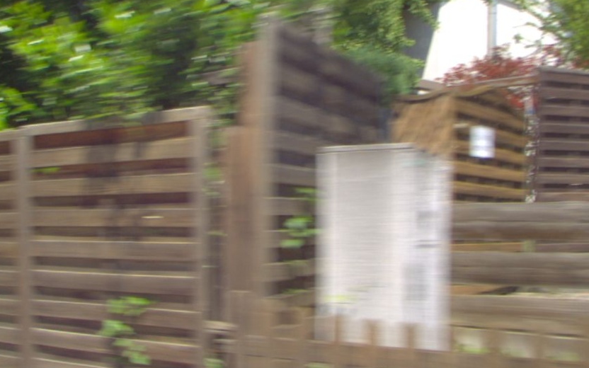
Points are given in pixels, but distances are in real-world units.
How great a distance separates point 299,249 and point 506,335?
5.69ft

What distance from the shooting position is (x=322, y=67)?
3923 mm

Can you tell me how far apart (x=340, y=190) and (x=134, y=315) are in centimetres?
117

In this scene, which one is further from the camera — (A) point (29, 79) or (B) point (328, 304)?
(A) point (29, 79)

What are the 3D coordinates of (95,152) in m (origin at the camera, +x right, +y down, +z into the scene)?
(-1.03, -0.16, 3.50)

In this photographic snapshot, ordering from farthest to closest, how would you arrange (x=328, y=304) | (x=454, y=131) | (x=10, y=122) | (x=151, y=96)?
(x=454, y=131)
(x=10, y=122)
(x=151, y=96)
(x=328, y=304)

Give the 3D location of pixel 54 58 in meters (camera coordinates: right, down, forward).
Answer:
(-1.41, -0.71, 3.98)

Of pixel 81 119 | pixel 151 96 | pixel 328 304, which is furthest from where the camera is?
pixel 81 119

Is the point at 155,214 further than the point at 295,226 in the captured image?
No

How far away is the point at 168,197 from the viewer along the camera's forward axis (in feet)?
10.9

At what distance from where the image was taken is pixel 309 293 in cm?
383

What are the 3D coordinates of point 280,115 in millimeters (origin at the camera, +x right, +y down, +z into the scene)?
(-75, -323, 3456)

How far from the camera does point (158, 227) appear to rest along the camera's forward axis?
132 inches

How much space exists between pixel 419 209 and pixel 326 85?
3.44 feet

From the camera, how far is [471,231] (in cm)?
478

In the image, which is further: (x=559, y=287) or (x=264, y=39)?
(x=559, y=287)

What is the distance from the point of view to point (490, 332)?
4.65 metres

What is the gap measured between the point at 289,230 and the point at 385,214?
0.60 m

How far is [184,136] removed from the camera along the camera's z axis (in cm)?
331

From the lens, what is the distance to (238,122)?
11.9ft

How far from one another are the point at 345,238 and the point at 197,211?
695 mm

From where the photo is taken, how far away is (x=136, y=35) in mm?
3354

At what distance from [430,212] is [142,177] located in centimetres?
141
